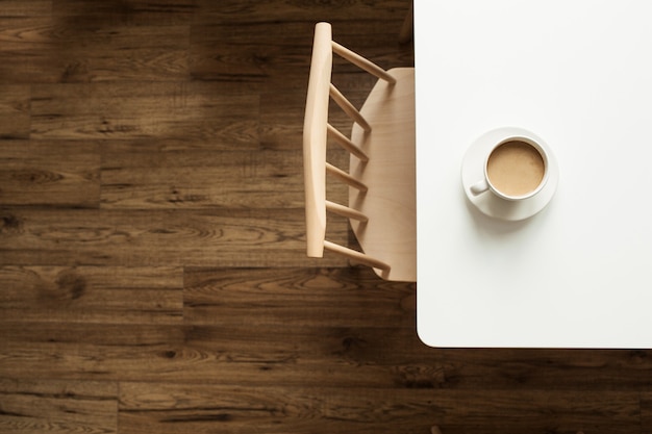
> depth from camera for the wooden chair
[m]
1.6
> Can you measure the white saucer seen at (494, 200) to the wooden chair seen at (366, 162) in m?
0.3
> What's the depth of the white saucer in this frame in m?
1.3
